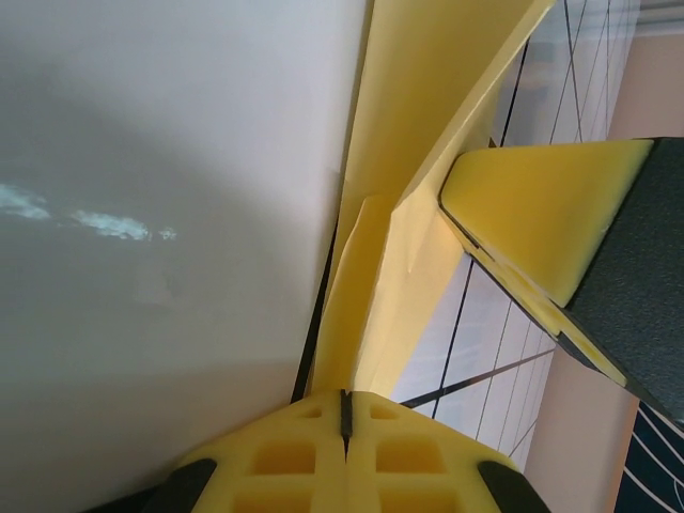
What's the z-distance of point [541, 203] from the camera?
around 0.086 metres
I need to know: is point [528, 439] over 1 metre from the camera? Write 1 for yes and 0 for no.
0
Checking: how far is point [635, 439] from my camera right now?
around 0.550 metres
Tell me the distance between the camera and point [586, 345].
around 0.095 metres
